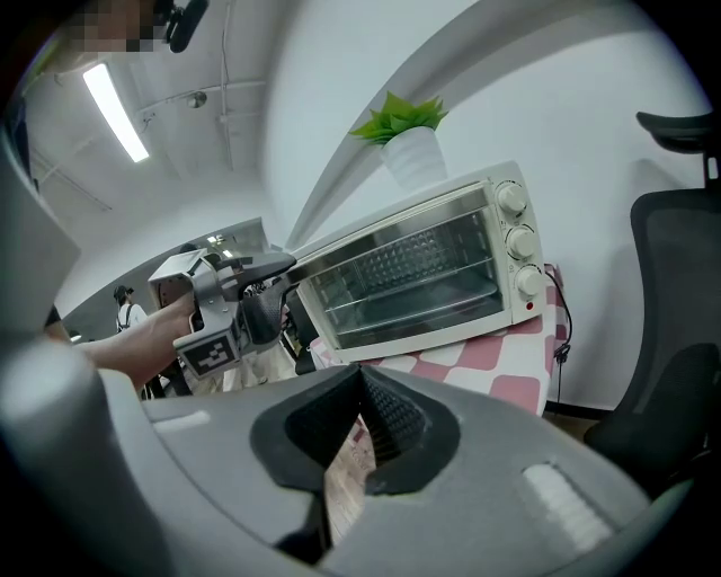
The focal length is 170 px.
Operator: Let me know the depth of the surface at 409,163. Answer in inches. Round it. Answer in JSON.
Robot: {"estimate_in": 9}
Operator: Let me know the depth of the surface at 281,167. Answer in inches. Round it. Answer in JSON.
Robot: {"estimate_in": 56}
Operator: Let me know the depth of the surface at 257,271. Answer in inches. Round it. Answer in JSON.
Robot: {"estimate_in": 8}
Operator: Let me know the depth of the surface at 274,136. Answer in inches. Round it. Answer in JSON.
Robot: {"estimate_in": 51}
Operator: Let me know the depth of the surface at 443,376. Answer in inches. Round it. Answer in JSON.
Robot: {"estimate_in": 9}
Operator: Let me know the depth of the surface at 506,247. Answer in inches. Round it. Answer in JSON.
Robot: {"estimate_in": 8}
